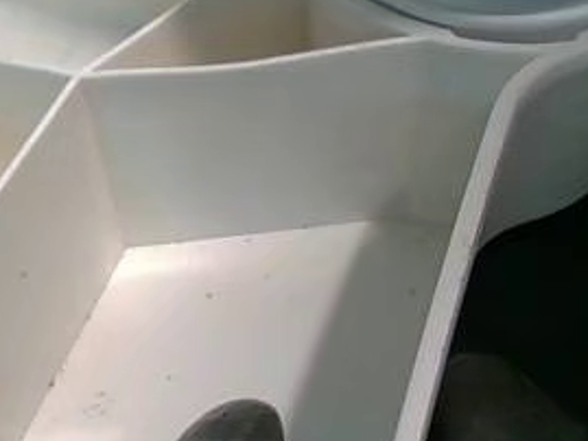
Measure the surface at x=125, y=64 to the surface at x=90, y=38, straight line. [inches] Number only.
2.5
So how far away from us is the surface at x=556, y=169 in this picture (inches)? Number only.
5.1
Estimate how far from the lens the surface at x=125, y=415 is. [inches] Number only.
4.8
